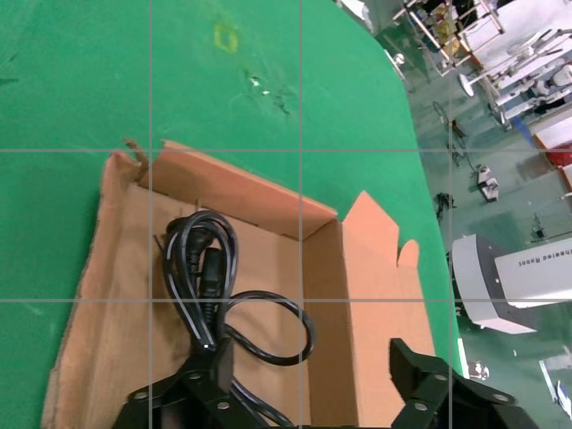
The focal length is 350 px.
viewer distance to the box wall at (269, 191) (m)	0.30
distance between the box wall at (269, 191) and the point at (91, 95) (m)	0.16
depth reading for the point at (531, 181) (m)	5.02
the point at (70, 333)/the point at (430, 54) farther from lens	point at (430, 54)
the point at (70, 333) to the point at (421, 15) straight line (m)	4.95
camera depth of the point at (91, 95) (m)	0.28
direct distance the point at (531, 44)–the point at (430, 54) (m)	1.54
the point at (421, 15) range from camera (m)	4.12
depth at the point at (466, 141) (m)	3.85
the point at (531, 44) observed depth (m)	4.56
